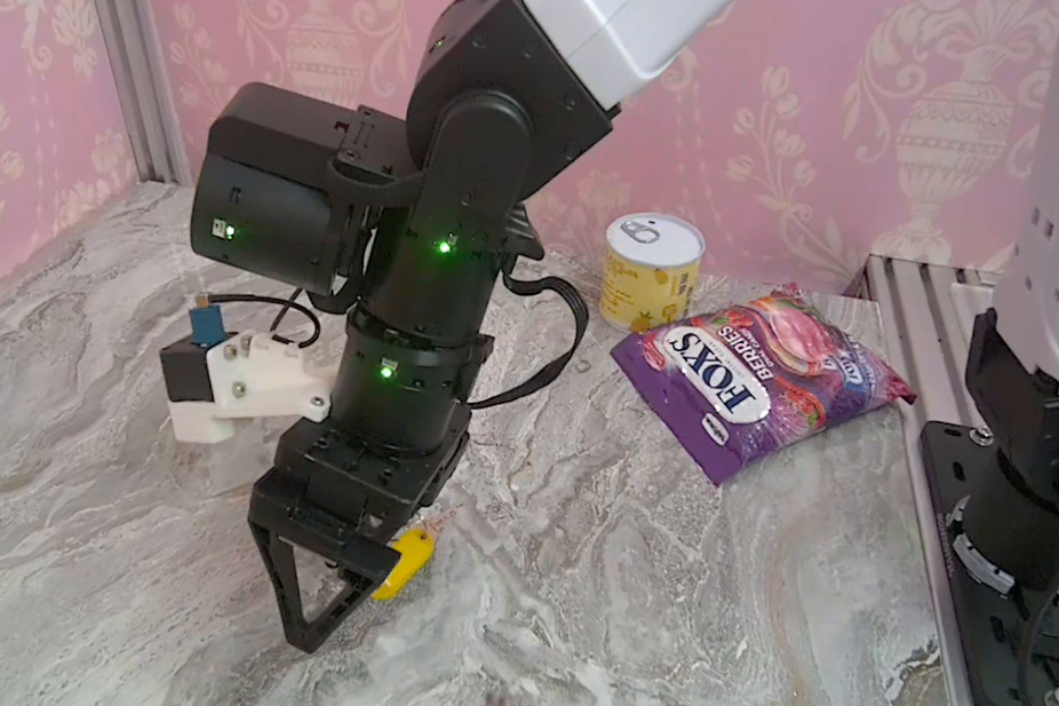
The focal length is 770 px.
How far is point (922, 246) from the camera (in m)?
0.684
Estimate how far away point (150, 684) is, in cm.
38.7
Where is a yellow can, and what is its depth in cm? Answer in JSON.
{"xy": [651, 278], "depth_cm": 57.6}
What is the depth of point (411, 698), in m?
0.382
